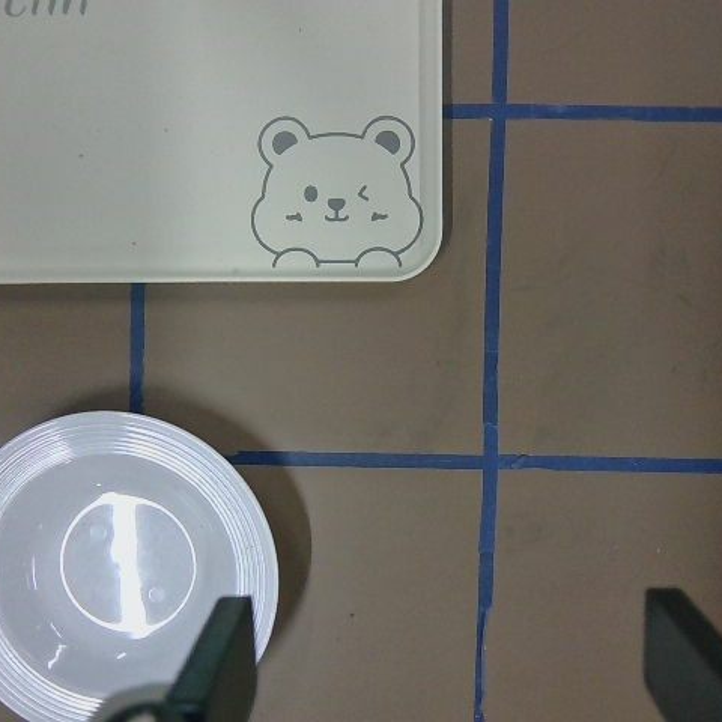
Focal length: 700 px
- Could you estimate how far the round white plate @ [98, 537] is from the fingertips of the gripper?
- 39.0 centimeters
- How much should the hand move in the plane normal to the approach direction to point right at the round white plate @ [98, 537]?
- 21.6 centimeters left / 9.9 centimeters down
